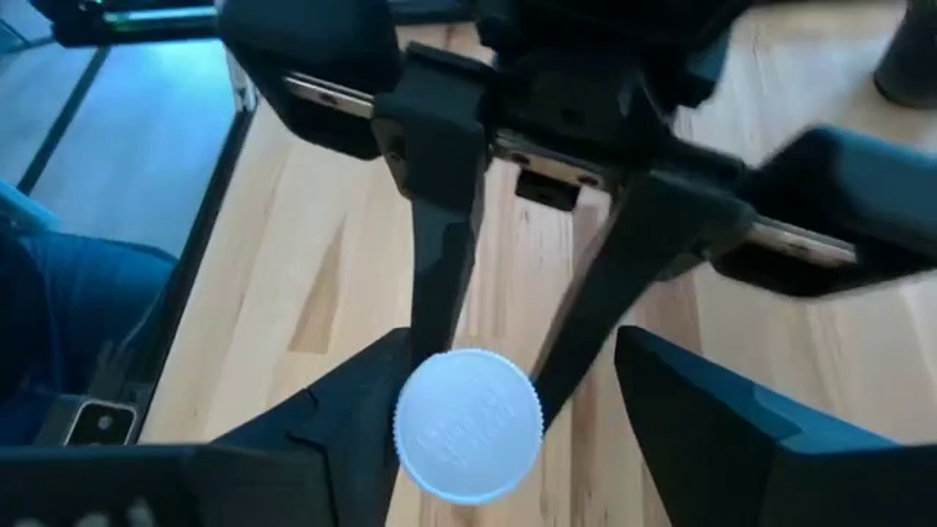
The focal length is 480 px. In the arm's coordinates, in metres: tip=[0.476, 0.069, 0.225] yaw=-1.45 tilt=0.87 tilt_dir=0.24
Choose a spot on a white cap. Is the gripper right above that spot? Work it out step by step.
White cap: pixel (466, 416)
Where the gripper would land: (543, 460)
Offset right in the picture ≈ -0.011 m
Offset up in the picture ≈ -0.019 m (measured parallel to the ground, though from here the point appears above the landing spot)
Picture right, in the arm's axes = (cos(yaw), sin(yaw)) = (cos(-1.45), sin(-1.45)) = (0.121, -0.993)
Picture up, in the arm's axes = (-sin(yaw), cos(yaw)) = (0.993, 0.121)
Move = offset right × picture right + offset up × picture up = -0.011 × (0.121, -0.993) + (-0.019) × (0.993, 0.121) = (-0.020, 0.009) m
New position = tip + move = (0.476, 0.069) + (-0.020, 0.009) = (0.456, 0.078) m
Length of the move = √((-0.020)² + 0.009²) = 0.022 m
Lined up (within 0.02 m)? 0.022 ≥ 0.02, so no
